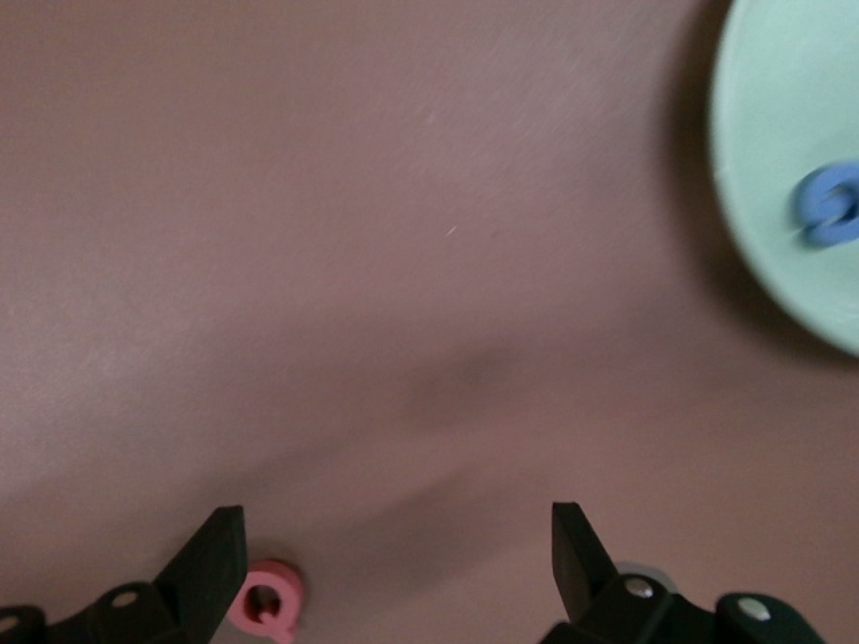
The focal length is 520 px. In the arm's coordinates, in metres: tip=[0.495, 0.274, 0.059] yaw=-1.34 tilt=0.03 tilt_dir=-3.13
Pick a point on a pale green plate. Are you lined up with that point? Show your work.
Pale green plate: pixel (785, 86)
Where the gripper would land: (407, 440)
Offset right in the picture ≈ 0.151 m
Offset up in the picture ≈ 0.145 m
Picture right, in the arm's axes = (cos(yaw), sin(yaw)) = (cos(-1.34), sin(-1.34)) = (0.229, -0.973)
Picture up, in the arm's axes = (-sin(yaw), cos(yaw)) = (0.973, 0.229)
Move = offset right × picture right + offset up × picture up = 0.151 × (0.229, -0.973) + 0.145 × (0.973, 0.229) = (0.176, -0.114) m
New position = tip + move = (0.495, 0.274) + (0.176, -0.114) = (0.671, 0.160) m
Length of the move = √(0.176² + (-0.114)²) = 0.210 m
Lined up (within 0.02 m)? 0.210 ≥ 0.02, so no
